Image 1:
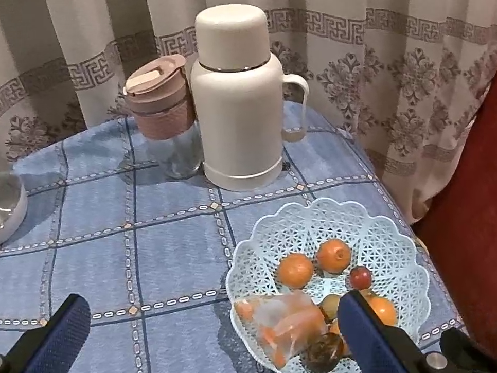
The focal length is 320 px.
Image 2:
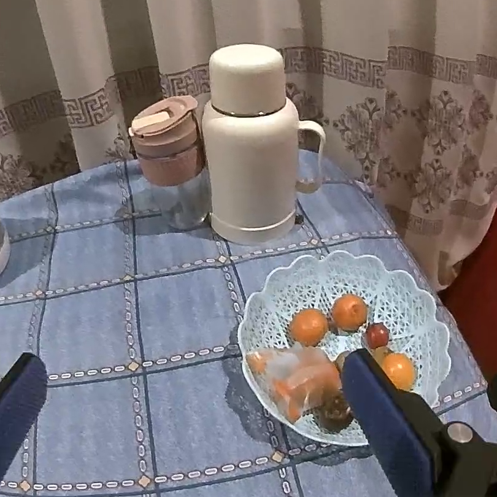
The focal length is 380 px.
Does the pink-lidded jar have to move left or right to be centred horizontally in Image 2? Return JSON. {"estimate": "right"}
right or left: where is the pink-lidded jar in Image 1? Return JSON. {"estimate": "left"}
